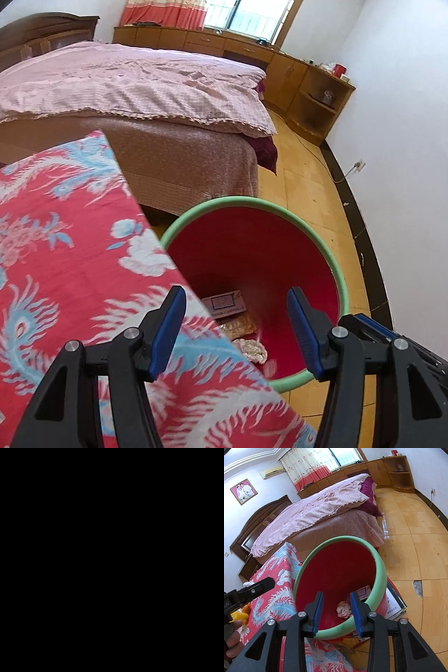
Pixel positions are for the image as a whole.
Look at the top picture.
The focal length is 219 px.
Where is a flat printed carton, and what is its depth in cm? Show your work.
Location: (224, 303)
Endpoints: (221, 293), (227, 317)
Apparent size = √((227 - 221)² + (317 - 293)²) = 25 px
Real size ≈ 5.2 cm
Depth = focal length × real size / apparent size = 219 × 5.2 / 25 = 45.6 cm
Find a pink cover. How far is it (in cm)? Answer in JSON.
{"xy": [117, 81], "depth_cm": 55.0}
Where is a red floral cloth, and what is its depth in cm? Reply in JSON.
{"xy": [64, 269], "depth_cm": 14.4}
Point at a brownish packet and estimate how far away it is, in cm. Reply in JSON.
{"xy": [238, 325], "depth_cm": 42.1}
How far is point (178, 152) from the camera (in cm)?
58.5
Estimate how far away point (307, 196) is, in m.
1.400
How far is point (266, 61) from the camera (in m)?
2.068
